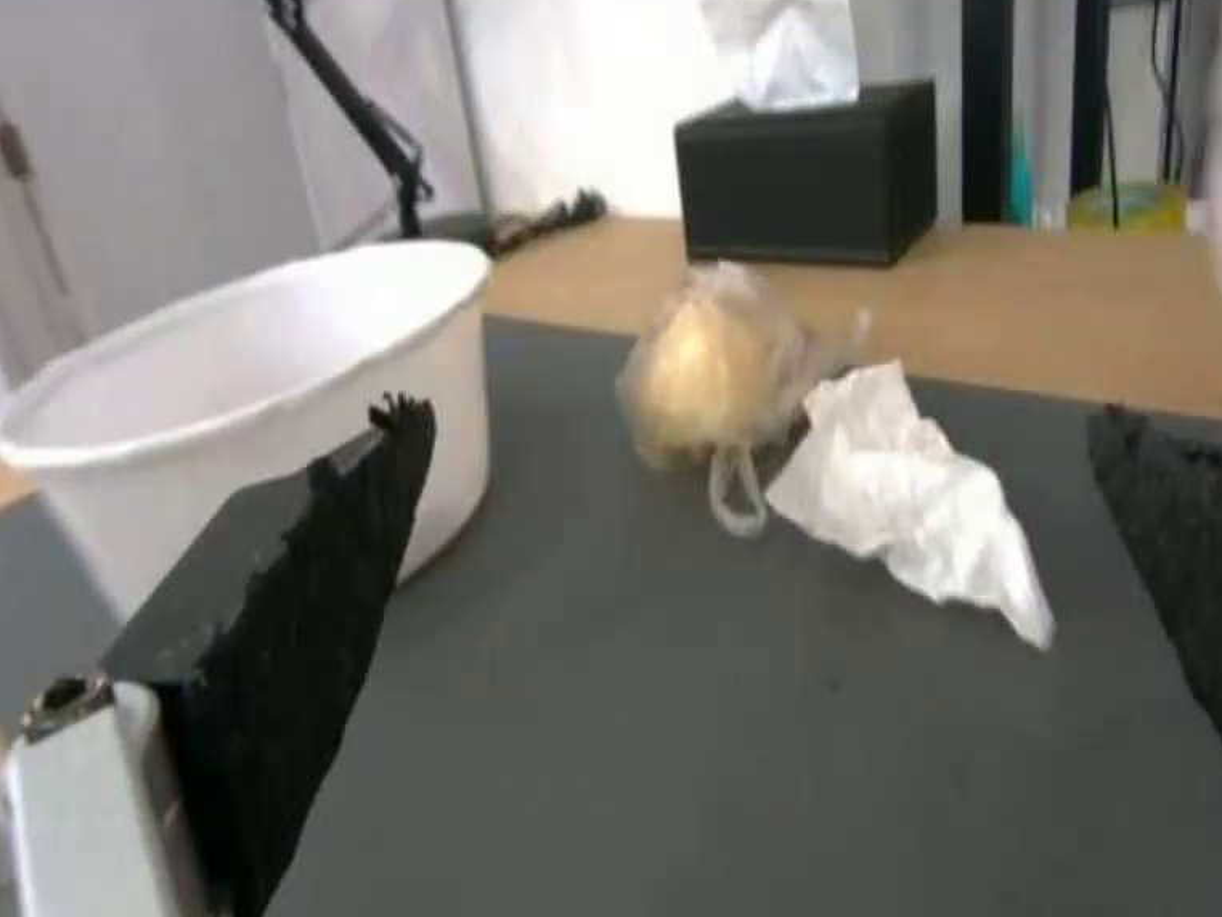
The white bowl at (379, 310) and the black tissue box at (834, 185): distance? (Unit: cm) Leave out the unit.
35.8
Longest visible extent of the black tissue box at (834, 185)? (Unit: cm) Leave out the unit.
22.6
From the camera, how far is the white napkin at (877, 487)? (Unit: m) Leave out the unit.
0.335
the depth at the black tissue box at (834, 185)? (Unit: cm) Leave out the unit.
63.9
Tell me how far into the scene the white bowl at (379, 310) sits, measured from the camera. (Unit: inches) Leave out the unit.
19.3
